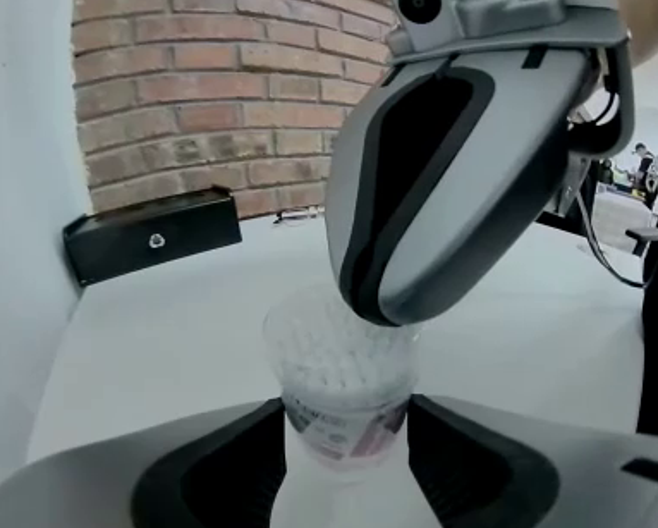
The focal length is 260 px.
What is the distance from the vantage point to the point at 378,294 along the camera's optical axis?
0.06 metres

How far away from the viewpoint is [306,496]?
93 mm

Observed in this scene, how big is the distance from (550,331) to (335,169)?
23.0 centimetres

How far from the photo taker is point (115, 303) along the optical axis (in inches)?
9.58

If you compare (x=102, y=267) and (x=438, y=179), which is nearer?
(x=438, y=179)

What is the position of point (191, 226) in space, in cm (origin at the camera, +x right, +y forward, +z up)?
(-19.2, 34.1, 5.4)

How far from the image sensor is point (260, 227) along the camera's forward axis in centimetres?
46.0

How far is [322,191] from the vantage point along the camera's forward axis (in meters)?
0.60

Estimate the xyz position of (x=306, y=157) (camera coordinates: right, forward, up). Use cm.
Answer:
(-5.0, 55.3, 23.6)

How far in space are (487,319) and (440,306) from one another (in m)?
0.18

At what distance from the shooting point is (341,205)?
3.31 inches

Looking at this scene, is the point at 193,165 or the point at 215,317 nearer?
the point at 215,317

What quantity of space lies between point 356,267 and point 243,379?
0.443ft

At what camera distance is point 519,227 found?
6.1 centimetres

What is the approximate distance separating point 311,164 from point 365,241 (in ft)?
1.79

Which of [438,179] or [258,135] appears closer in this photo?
[438,179]

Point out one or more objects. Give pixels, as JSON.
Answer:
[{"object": "clear cotton swab container", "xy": [339, 372]}]

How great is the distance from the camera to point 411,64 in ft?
0.33
